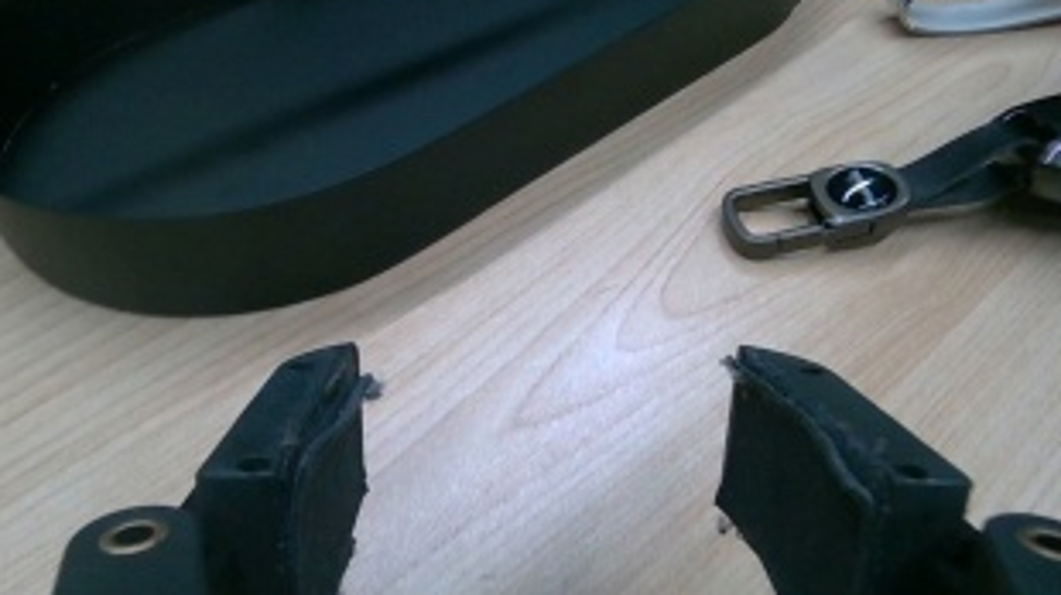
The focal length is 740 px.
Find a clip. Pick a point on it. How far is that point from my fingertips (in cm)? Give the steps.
Where the fingertips would meet: pixel (543, 401), depth ≈ 11.2 cm
Clip: pixel (850, 196), depth ≈ 17.8 cm
Forward = object depth - fingertip depth = 17.8 - 11.2 = 6.6 cm
Right of the fingertips ≈ 8.0 cm
Down from the fingertips ≈ -4.6 cm
Distance = √(forward² + right² + down²) = √(6.6² + 8.0² + (-4.6)²) = 11.3 cm
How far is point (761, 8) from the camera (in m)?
0.229
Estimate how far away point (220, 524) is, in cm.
7.0
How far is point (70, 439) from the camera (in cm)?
15.5
